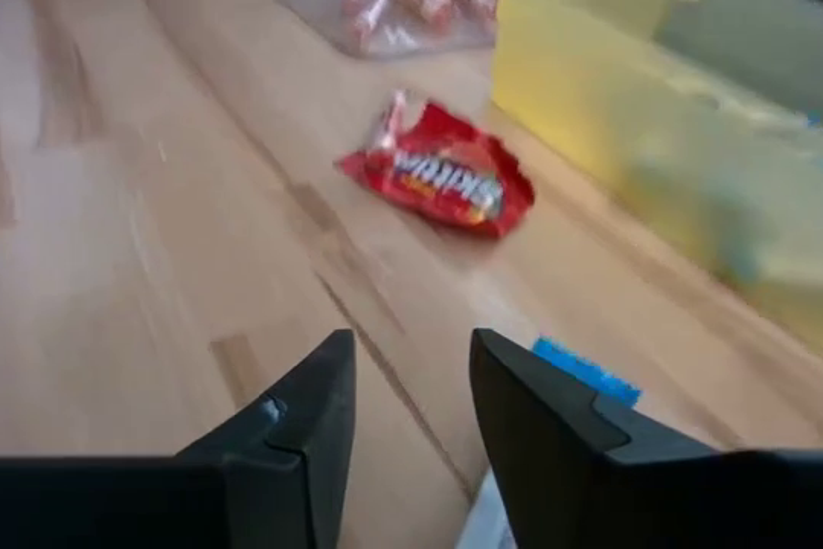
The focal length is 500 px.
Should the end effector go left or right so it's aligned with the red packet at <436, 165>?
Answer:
right
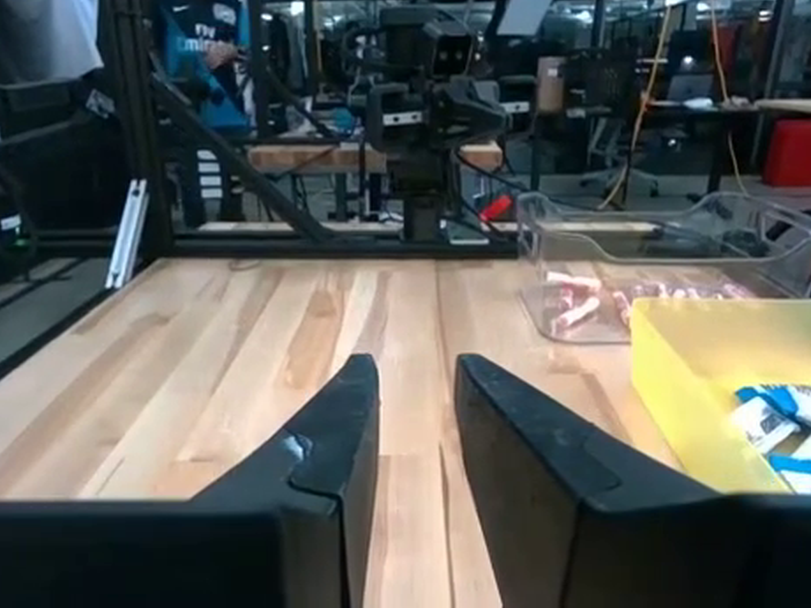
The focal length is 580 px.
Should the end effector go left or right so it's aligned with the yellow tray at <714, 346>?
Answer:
right
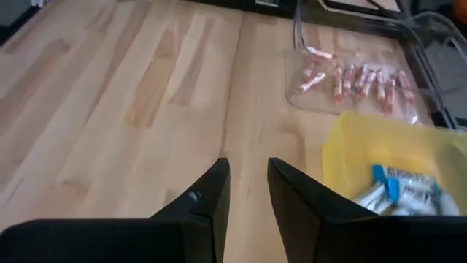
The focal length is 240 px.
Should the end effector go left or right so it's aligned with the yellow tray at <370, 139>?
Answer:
right
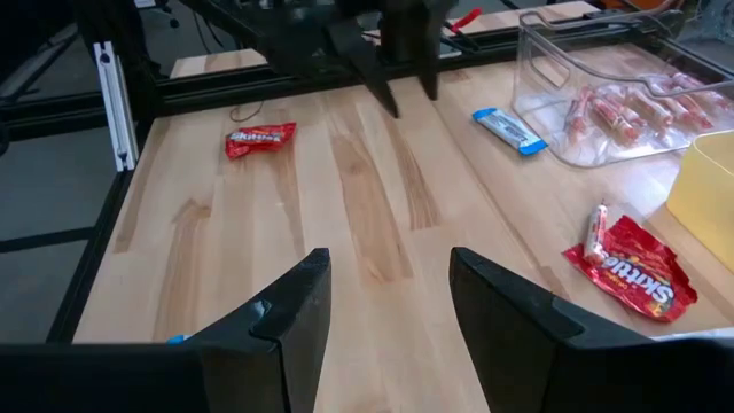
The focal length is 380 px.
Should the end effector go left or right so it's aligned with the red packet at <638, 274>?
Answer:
right
